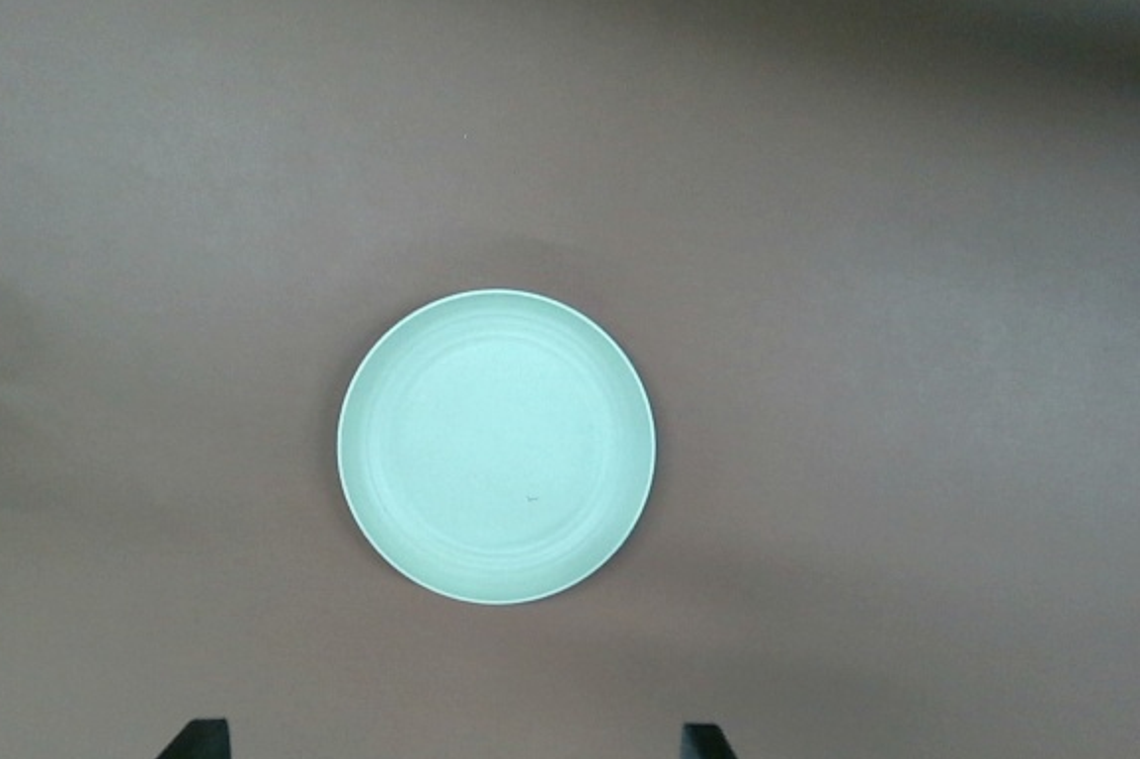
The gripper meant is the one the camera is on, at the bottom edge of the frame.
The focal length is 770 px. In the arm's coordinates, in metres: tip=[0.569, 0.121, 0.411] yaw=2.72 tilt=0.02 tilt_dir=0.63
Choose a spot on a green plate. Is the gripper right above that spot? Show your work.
Green plate: pixel (498, 445)
Where the gripper would land: (497, 471)
Offset right in the picture ~ 0.001 m
Offset up in the picture ~ 0.019 m
Picture right, in the arm's axes = (cos(yaw), sin(yaw)) = (cos(2.72), sin(2.72)) = (-0.912, 0.409)
Picture up, in the arm's axes = (-sin(yaw), cos(yaw)) = (-0.409, -0.912)
Move = offset right * picture right + offset up * picture up = 0.001 * (-0.912, 0.409) + 0.019 * (-0.409, -0.912) = (-0.009, -0.017) m
Goal = tip + move = (0.569, 0.121) + (-0.009, -0.017) = (0.560, 0.104) m
Distance to move = sqrt((-0.009)**2 + (-0.017)**2) = 0.019 m
Lined up (within 0.02 m)? 0.019 < 0.02, so yes
